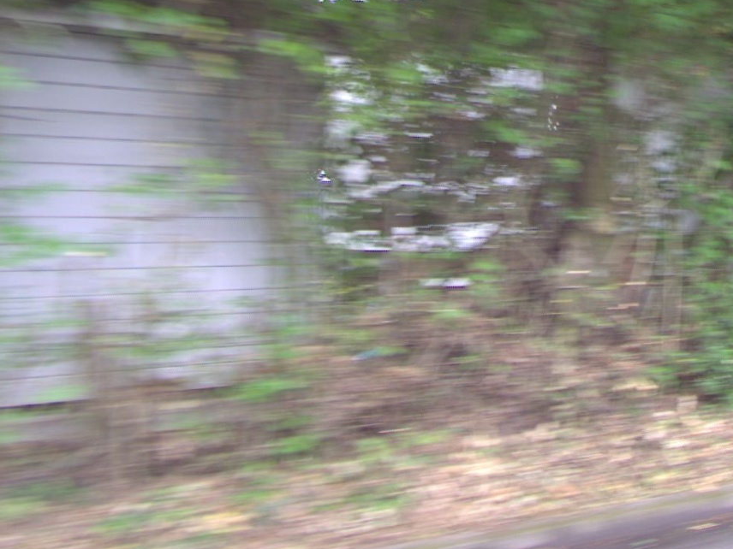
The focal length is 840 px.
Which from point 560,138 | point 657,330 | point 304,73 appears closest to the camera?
point 304,73

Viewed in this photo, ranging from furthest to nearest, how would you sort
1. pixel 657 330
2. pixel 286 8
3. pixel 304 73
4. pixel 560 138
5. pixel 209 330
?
1. pixel 657 330
2. pixel 560 138
3. pixel 209 330
4. pixel 286 8
5. pixel 304 73

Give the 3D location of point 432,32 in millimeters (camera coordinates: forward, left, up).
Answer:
(4558, -356, 1267)

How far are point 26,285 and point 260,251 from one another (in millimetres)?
1141

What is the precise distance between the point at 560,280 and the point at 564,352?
55cm

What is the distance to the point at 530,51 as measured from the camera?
202 inches

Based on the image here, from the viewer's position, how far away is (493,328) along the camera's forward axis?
214 inches

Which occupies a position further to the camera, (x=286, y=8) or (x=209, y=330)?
(x=209, y=330)

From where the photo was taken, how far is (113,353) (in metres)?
3.93

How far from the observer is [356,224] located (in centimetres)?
568

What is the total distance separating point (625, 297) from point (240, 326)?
312 cm

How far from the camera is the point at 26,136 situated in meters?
4.76

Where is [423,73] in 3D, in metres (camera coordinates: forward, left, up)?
(4.28, -0.29, 0.98)

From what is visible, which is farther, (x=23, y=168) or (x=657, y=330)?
(x=657, y=330)

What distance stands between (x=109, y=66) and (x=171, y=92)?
0.97 m

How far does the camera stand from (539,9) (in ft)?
14.0

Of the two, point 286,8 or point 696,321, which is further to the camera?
point 696,321

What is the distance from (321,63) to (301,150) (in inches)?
18.9

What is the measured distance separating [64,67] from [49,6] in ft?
1.13

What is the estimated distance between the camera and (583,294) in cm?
517

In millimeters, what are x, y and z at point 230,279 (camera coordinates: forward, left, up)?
(5152, 750, -18)

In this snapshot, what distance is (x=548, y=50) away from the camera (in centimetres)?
438

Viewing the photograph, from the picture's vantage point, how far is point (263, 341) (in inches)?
167
